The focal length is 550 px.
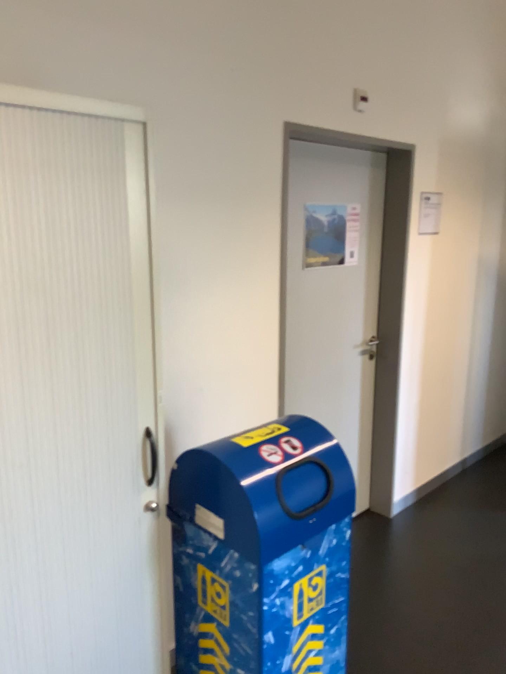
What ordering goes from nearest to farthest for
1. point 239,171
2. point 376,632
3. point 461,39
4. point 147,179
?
1. point 147,179
2. point 239,171
3. point 376,632
4. point 461,39

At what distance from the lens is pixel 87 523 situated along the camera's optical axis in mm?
1263

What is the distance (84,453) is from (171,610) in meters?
0.63

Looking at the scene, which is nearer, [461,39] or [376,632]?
[376,632]

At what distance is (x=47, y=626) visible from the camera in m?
1.23

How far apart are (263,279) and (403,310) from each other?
1112mm

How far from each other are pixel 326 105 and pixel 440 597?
7.16 feet

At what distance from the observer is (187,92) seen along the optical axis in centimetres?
178

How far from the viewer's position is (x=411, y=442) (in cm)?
327

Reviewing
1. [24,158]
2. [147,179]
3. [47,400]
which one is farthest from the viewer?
[147,179]

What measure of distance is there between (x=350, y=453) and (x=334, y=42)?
2.06 metres

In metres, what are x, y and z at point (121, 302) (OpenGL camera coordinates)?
(-0.29, 0.06, -1.24)

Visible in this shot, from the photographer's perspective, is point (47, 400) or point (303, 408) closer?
point (47, 400)

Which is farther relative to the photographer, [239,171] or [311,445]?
[239,171]

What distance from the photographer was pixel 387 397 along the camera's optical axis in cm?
311

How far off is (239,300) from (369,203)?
112 cm

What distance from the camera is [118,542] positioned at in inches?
52.4

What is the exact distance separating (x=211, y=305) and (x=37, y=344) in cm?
93

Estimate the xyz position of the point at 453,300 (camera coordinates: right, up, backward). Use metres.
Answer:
(1.23, 0.18, -3.37)

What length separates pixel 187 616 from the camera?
1525 millimetres

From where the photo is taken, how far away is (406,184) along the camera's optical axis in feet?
9.30

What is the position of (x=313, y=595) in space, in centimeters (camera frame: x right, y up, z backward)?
(17, -72, -150)

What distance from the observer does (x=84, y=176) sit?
3.72 feet
